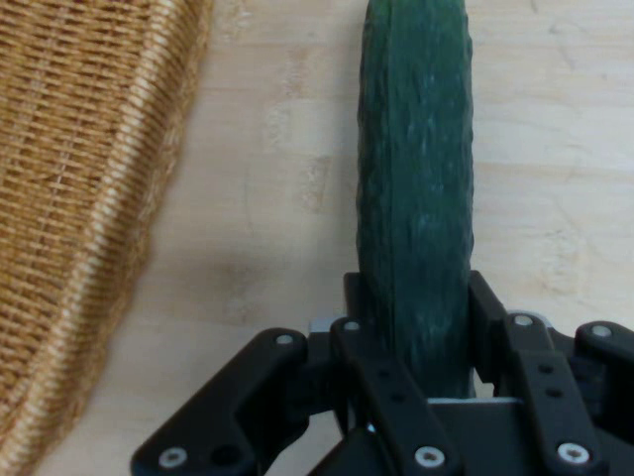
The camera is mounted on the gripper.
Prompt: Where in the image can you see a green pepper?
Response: I'd need a view that shows the green pepper, and this one doesn't.

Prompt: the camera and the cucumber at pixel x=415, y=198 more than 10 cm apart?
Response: Yes.

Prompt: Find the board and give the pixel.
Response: x=268, y=198

